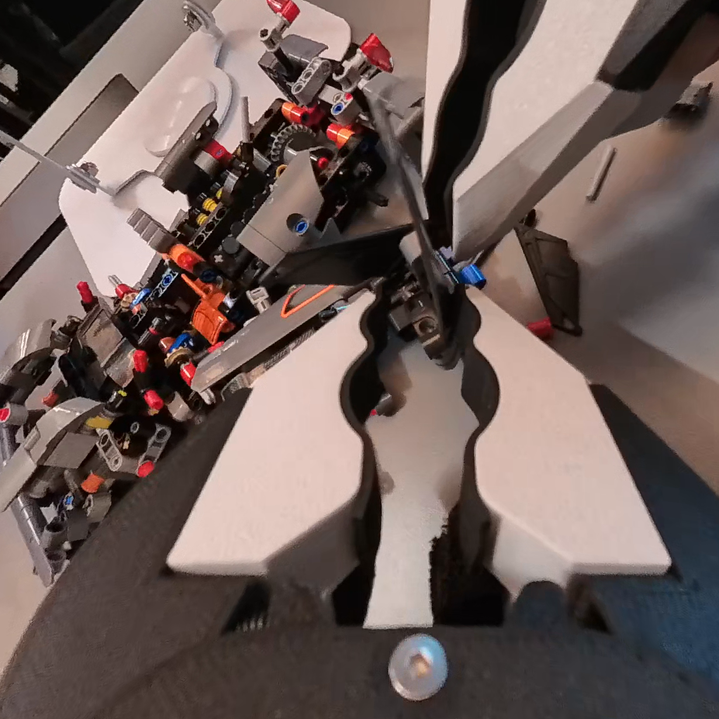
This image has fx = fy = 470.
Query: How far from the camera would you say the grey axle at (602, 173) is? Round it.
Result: Estimated at 17 centimetres.
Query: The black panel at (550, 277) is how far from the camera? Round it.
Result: It's about 17 centimetres away.
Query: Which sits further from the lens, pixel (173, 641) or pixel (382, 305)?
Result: The farther one is pixel (382, 305).
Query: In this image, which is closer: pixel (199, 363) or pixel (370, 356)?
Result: Looks like pixel (370, 356).
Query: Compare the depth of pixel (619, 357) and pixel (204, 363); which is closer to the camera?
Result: Going with pixel (619, 357).
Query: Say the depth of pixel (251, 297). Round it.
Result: Maybe 21 centimetres.
